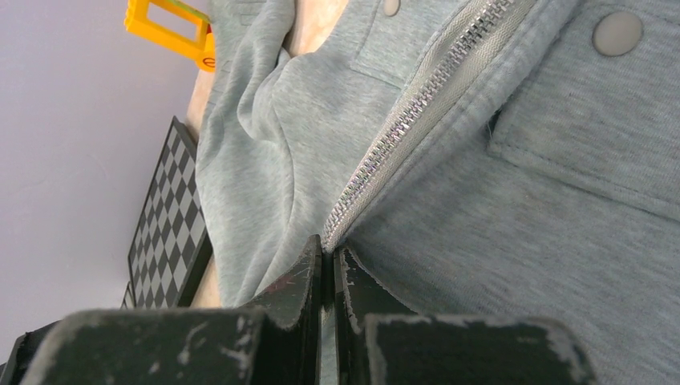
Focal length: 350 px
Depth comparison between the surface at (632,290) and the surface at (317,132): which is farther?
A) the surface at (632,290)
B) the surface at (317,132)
B
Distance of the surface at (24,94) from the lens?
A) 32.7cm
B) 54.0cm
B
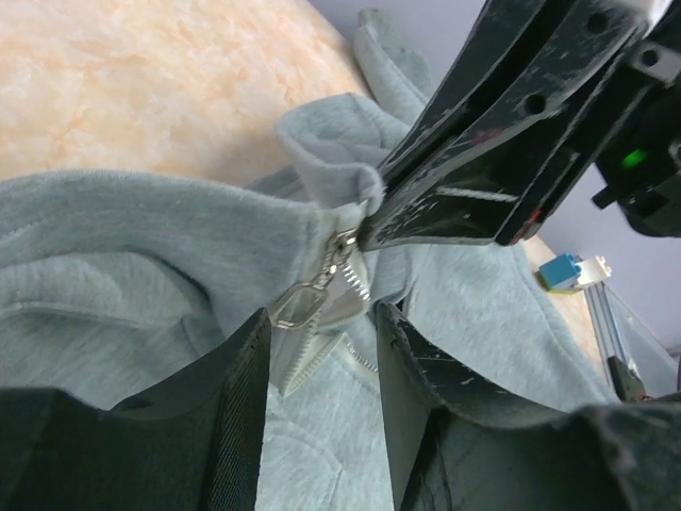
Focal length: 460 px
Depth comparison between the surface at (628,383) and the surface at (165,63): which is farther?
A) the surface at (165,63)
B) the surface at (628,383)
B
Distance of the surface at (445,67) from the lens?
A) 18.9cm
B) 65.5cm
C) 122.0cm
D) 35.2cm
B
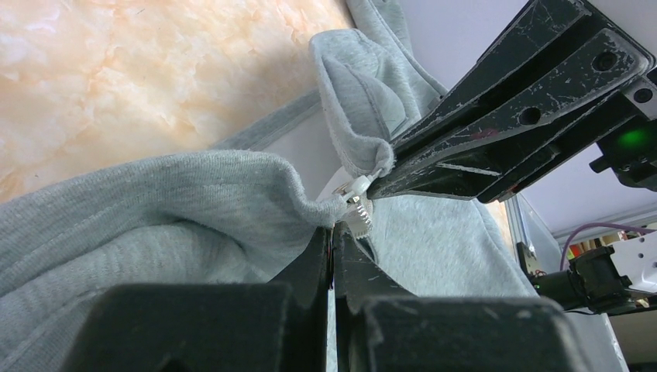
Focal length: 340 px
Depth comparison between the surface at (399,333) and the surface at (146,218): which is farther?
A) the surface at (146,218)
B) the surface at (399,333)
A
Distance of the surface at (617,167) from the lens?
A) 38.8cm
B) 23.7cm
B
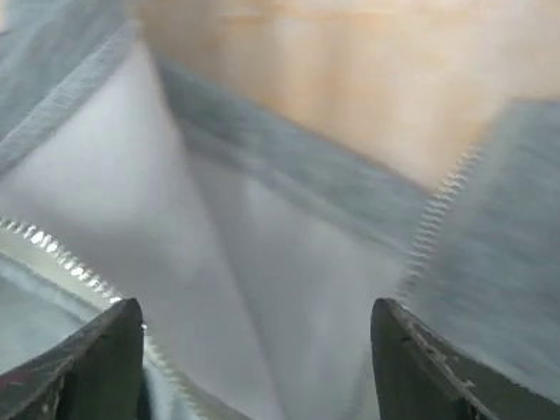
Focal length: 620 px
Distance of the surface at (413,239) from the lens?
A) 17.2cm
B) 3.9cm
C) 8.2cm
A
